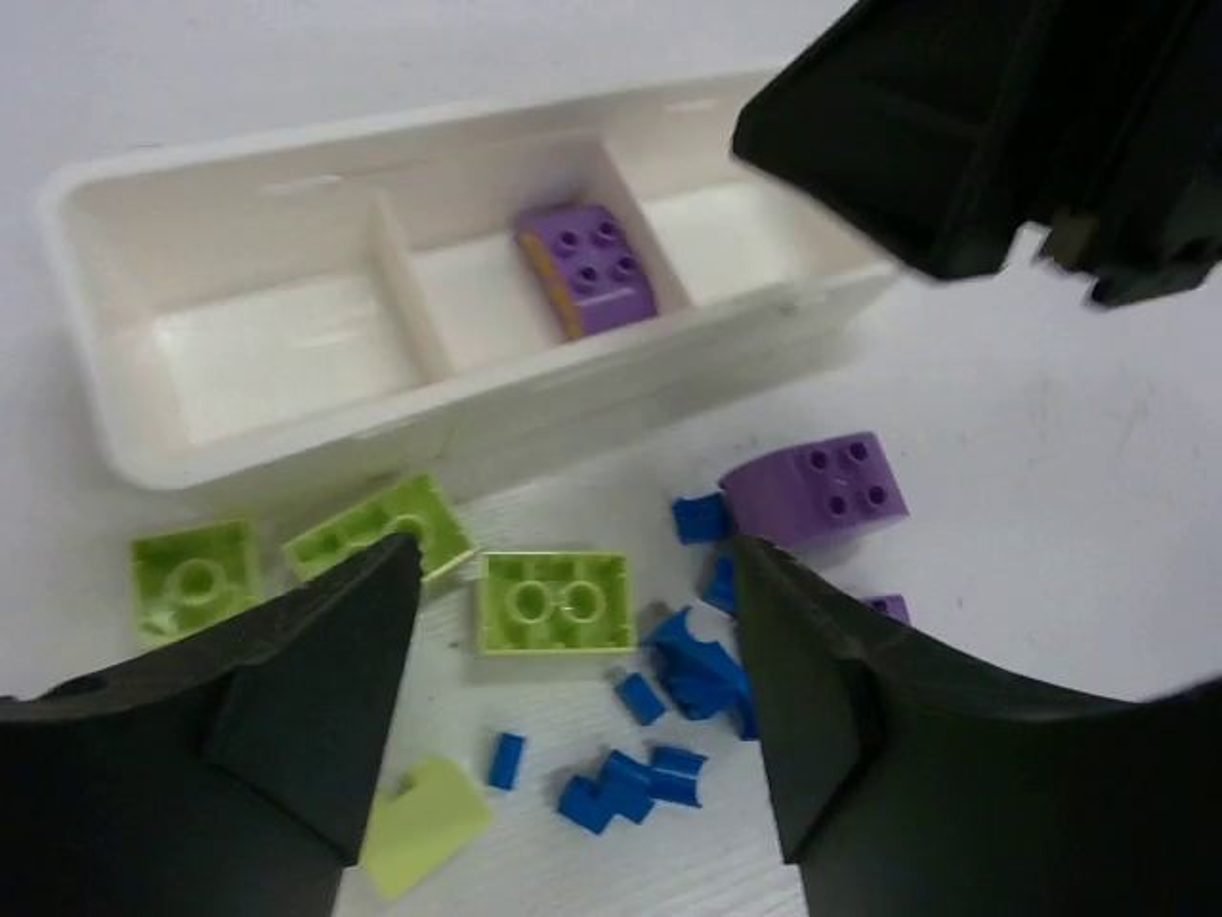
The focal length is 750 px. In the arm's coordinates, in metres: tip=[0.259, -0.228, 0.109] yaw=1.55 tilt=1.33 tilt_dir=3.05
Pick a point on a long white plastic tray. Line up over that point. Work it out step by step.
Long white plastic tray: at (287, 436)
Spot straight below the gripper: (522, 638)
Offset right in the image ≈ -0.067 m
Offset up in the image ≈ 0.038 m
Image right, in the arm's axes = (cos(yaw), sin(yaw)) = (cos(1.55), sin(1.55)) = (0.021, 1.000)
Image up, in the arm's axes = (-sin(yaw), cos(yaw)) = (-1.000, 0.021)
Move = offset right × image right + offset up × image up = -0.067 × (0.021, 1.000) + 0.038 × (-1.000, 0.021) = (-0.039, -0.066) m
Target = tip + move = (0.259, -0.228) + (-0.039, -0.066) = (0.220, -0.294) m
Length of the move = √((-0.039)² + (-0.066)²) = 0.077 m
Lined up before the move (within 0.02 m)? 0.077 ≥ 0.02, so no
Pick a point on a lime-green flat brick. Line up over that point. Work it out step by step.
Lime-green flat brick: at (554, 600)
Spot straight below the gripper: (522, 638)
Offset right in the image ≈ 0.010 m
Offset up in the image ≈ 0.012 m
Image right, in the arm's axes = (cos(yaw), sin(yaw)) = (cos(1.55), sin(1.55)) = (0.021, 1.000)
Image up, in the arm's axes = (-sin(yaw), cos(yaw)) = (-1.000, 0.021)
Move = offset right × image right + offset up × image up = 0.010 × (0.021, 1.000) + 0.012 × (-1.000, 0.021) = (-0.012, 0.010) m
Target = tip + move = (0.259, -0.228) + (-0.012, 0.010) = (0.247, -0.218) m
Length of the move = √((-0.012)² + 0.010²) = 0.016 m
Lined up before the move (within 0.02 m)? 0.016 < 0.02, so yes
